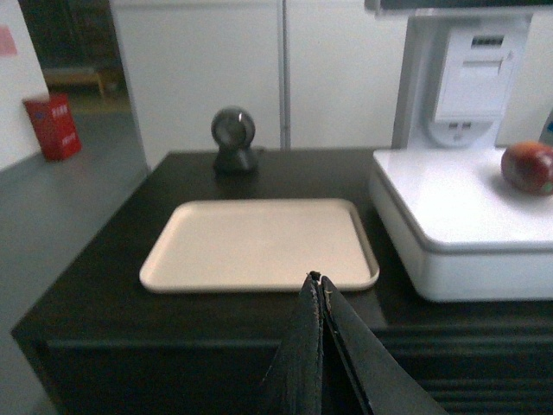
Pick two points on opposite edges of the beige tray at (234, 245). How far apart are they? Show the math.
Physical size ~ 30.0 cm
Edge pixels: (153, 247), (369, 244)
Apparent size = sqrt((369 - 153)**2 + (247 - 244)**2) = 216 px
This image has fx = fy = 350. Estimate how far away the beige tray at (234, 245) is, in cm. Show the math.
Depth = focal length * physical size / apparent size = 350 * 30.0 / 216 = 48.6 cm
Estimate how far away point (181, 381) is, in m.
0.389
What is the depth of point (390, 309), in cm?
38.4
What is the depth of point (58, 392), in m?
0.411
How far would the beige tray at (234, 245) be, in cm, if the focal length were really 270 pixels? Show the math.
Depth = focal length * physical size / apparent size = 270 * 30.0 / 216 = 37.5 cm
